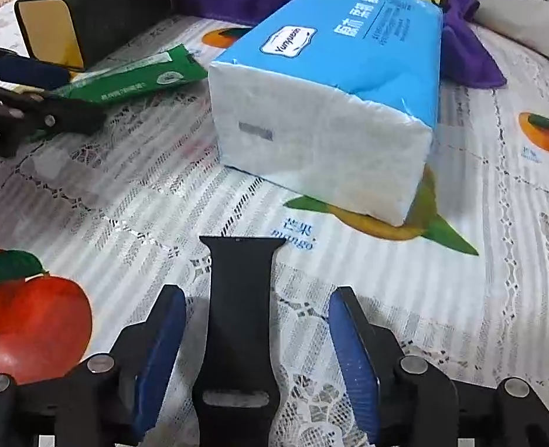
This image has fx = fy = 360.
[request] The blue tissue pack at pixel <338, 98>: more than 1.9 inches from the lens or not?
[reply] Yes.
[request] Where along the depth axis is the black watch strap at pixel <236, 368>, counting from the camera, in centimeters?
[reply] 11.1 centimeters.
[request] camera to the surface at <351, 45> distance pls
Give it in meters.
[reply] That's 0.128 meters.
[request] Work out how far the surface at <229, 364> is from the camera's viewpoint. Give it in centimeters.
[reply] I'd say 11.2 centimeters.
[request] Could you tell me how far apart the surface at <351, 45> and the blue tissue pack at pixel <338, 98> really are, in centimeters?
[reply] Best guess: 3.2 centimeters.
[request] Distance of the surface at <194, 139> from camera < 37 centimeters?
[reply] Yes.
